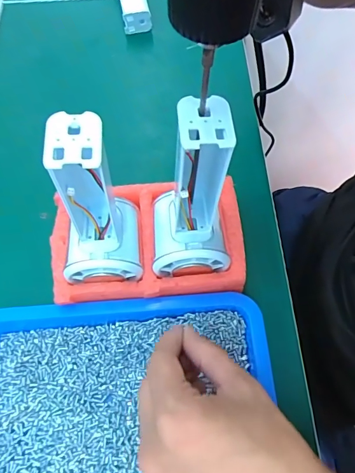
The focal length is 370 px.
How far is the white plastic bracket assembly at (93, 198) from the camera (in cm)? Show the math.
Endpoints: (77, 113), (107, 277)
Real span ≈ 10.2 cm
Apparent span = √((107 - 77)² + (277 - 113)²) = 167 px
Depth = focal length · real span / apparent span = 370 · 10.2 / 167 = 22.6 cm
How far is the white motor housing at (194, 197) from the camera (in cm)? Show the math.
Endpoints: (197, 98), (189, 268)
Real span ≈ 10.8 cm
Apparent span = √((197 - 189)² + (268 - 98)²) = 170 px
Depth = focal length · real span / apparent span = 370 · 10.8 / 170 = 23.5 cm
